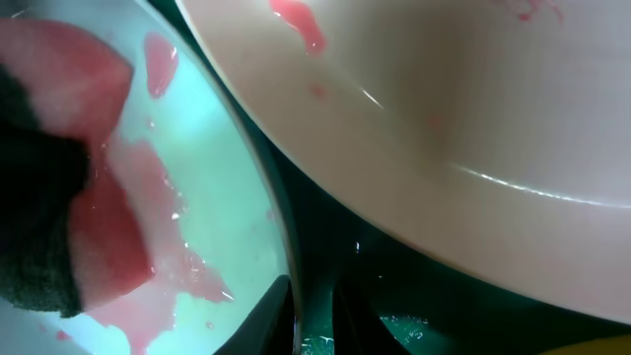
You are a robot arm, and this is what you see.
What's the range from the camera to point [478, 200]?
I'd say 7.5 cm.
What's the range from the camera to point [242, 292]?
I'd say 10.7 cm.
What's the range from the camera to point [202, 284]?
I'd say 11.2 cm.
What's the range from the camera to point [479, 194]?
I'd say 7.5 cm.
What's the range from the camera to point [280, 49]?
I'd say 8.3 cm.
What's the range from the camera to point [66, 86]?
I'd say 10.7 cm.
